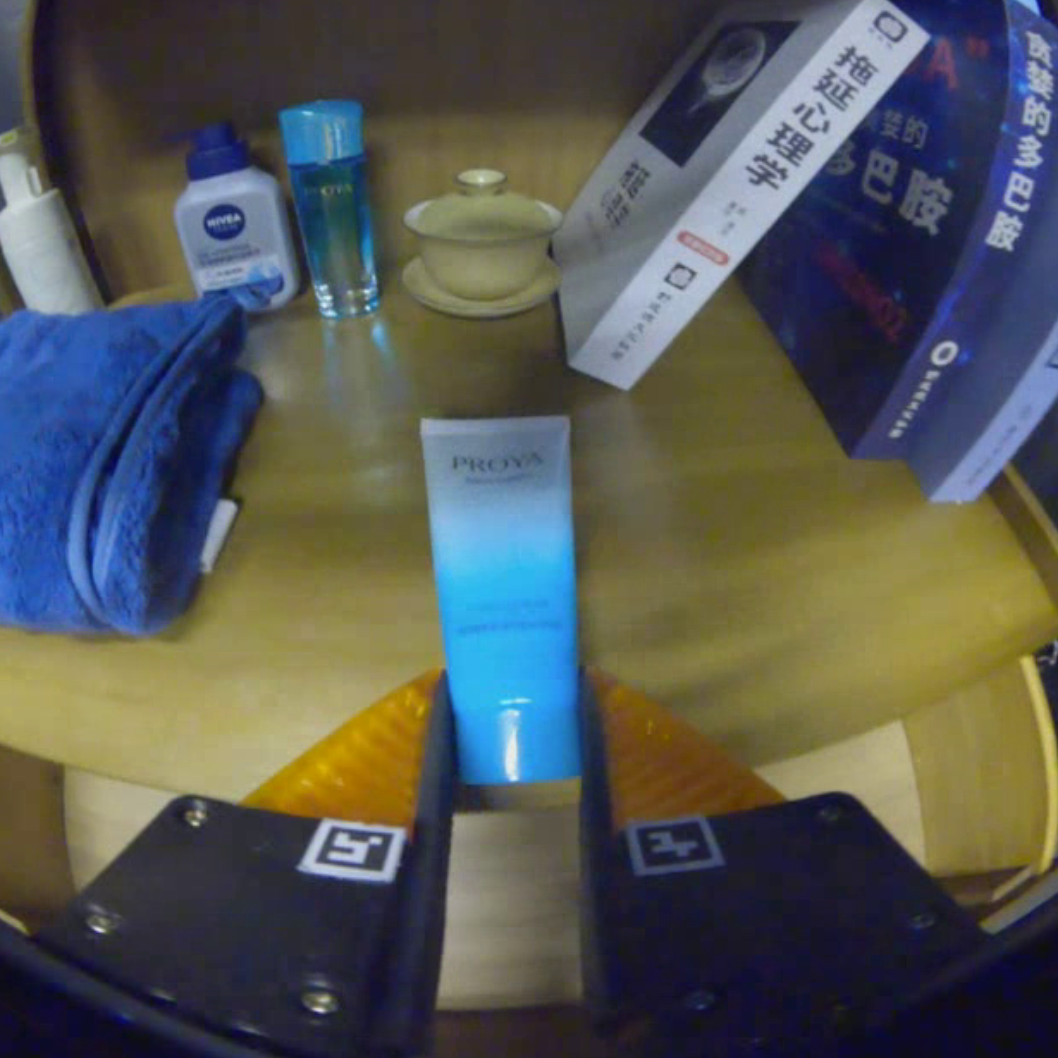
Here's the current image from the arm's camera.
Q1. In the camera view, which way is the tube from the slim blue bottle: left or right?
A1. Right

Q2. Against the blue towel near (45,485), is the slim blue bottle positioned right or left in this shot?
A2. Right

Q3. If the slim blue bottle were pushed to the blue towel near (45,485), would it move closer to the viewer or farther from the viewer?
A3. Closer

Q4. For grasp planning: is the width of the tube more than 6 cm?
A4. No

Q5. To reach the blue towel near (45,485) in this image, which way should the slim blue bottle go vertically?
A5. Down

